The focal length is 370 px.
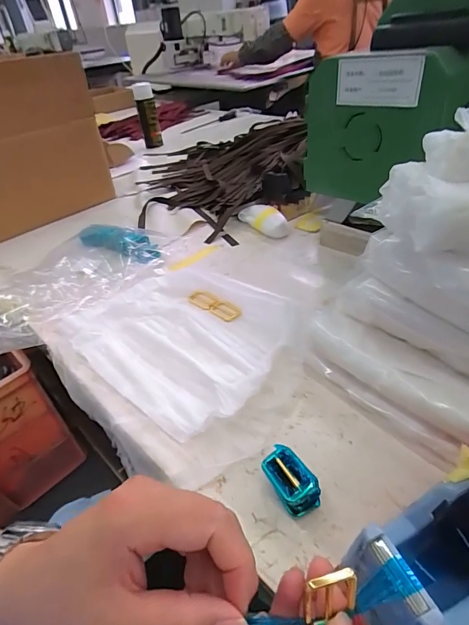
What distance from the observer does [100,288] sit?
0.601 metres

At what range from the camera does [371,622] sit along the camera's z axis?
241 mm

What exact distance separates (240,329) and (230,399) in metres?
0.135

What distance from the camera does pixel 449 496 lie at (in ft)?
0.841

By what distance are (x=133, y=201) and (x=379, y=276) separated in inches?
30.26

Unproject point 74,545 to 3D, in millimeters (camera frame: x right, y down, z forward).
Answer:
(-88, 129, 204)

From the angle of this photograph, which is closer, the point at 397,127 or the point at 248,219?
the point at 397,127

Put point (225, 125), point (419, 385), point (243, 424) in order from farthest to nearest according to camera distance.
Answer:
point (225, 125), point (243, 424), point (419, 385)

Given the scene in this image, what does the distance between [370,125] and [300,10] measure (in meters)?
1.451

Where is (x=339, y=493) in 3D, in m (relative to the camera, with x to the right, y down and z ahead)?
(0.097, 0.168, 0.343)

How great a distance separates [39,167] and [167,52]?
1819 mm

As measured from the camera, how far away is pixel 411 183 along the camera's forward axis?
0.277 m

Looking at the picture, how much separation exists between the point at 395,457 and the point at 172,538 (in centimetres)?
25.7

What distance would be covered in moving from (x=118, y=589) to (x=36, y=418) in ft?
3.268

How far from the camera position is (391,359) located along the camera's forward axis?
37.8cm

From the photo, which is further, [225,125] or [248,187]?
[225,125]

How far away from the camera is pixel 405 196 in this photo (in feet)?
0.937

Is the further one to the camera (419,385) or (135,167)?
(135,167)

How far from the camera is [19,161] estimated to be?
2.539ft

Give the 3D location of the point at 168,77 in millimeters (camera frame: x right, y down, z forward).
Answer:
(-386, -1375, 2180)

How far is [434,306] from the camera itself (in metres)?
0.325

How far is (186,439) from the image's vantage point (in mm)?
386

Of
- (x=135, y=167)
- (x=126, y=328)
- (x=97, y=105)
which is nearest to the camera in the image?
(x=126, y=328)
